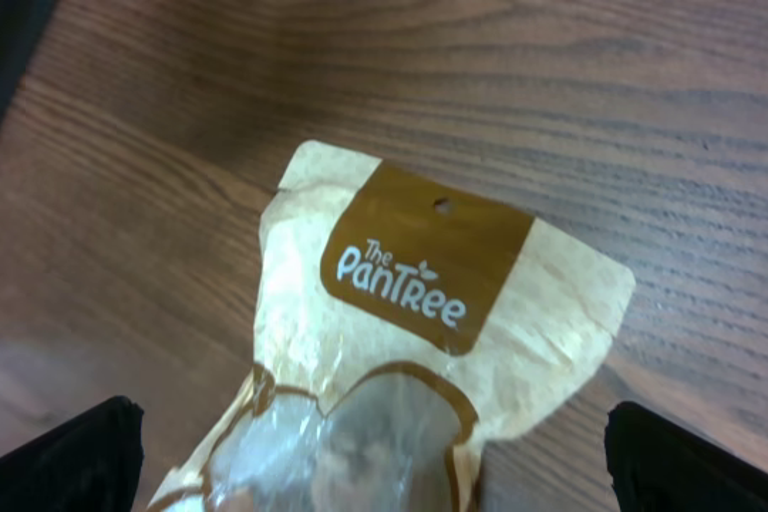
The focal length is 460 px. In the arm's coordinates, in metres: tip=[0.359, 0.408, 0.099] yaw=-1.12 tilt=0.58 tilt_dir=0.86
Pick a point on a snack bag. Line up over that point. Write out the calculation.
Snack bag: at (438, 319)
Spot straight below the gripper: (438, 371)
Gap right in the image ≈ 0.000 m
Gap up in the image ≈ 0.019 m
Image right, in the arm's axes = (cos(yaw), sin(yaw)) = (cos(-1.12), sin(-1.12)) = (0.436, -0.900)
Image up, in the arm's axes = (-sin(yaw), cos(yaw)) = (0.900, 0.436)
Move = gap right × image right + gap up × image up = 0.000 × (0.436, -0.900) + 0.019 × (0.900, 0.436) = (0.017, 0.008) m
Goal = tip + move = (0.359, 0.408) + (0.017, 0.008) = (0.376, 0.416) m
Distance to move = √(0.017² + 0.008²) = 0.019 m
Lined up before moving (within 0.02 m)? 0.019 < 0.02, so yes
